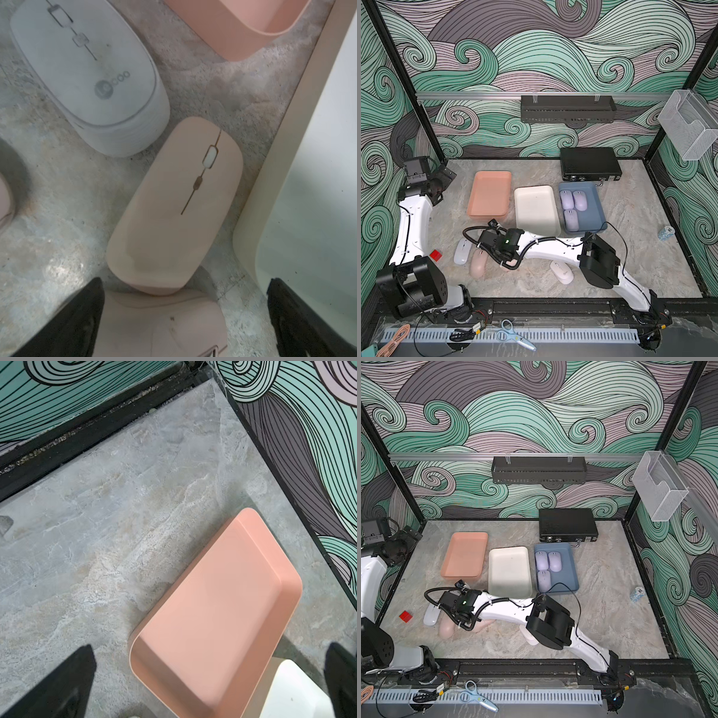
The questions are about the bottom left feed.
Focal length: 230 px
- which way to nudge the arm for the pink tray at (290, 595), left or right
= right
- How far to go forward till I'm level with the pink tray at (290, 595), in centimeters?
= 25.5
